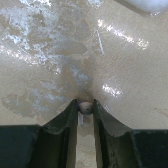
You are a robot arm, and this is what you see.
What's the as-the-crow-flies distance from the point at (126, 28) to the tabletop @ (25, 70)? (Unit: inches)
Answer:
roughly 4.1 inches
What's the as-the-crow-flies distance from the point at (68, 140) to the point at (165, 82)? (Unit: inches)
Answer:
roughly 4.9 inches
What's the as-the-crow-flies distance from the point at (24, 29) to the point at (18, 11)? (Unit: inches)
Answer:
roughly 0.6 inches
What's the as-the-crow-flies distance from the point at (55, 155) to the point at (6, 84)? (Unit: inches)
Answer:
roughly 4.5 inches
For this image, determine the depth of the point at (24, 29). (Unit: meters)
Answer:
roughly 0.124 meters
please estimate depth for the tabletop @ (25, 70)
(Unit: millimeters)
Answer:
roughly 137 millimeters
